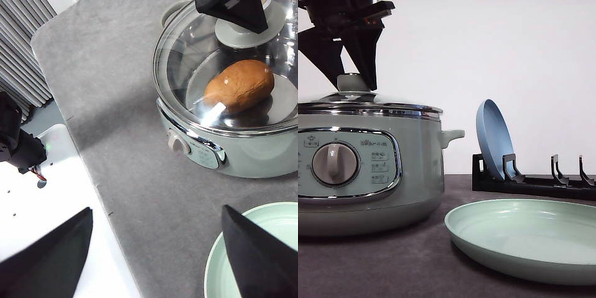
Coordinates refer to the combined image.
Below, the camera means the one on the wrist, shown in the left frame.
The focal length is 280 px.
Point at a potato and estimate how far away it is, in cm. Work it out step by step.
Position in the image: (239, 85)
Endpoints: (211, 106), (269, 68)
Apparent size = √((269 - 211)² + (106 - 68)²) = 69 px
True size ≈ 8.4 cm
Depth = focal length × true size / apparent size = 280 × 8.4 / 69 = 34.1 cm
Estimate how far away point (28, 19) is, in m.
1.295
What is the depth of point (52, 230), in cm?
10.0
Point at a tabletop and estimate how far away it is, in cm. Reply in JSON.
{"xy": [113, 125], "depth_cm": 50.9}
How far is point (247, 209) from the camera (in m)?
0.378
